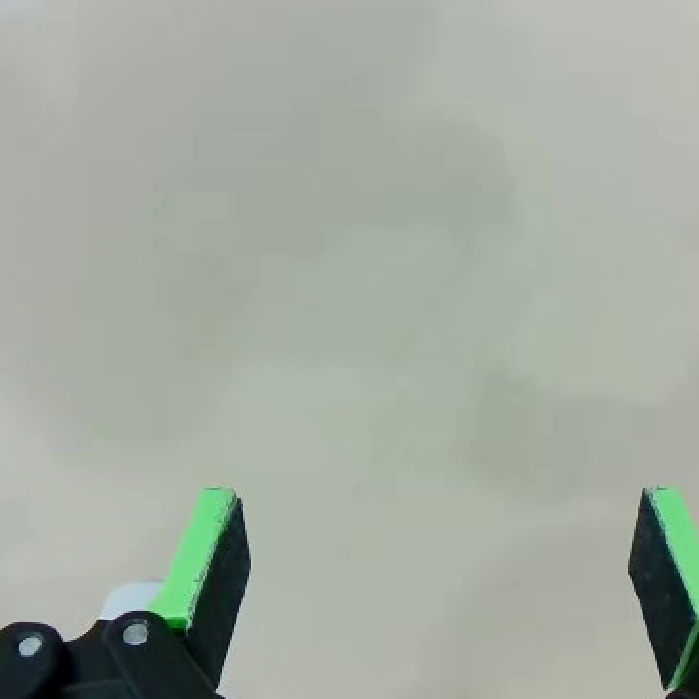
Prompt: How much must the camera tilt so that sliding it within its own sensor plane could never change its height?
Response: 8°

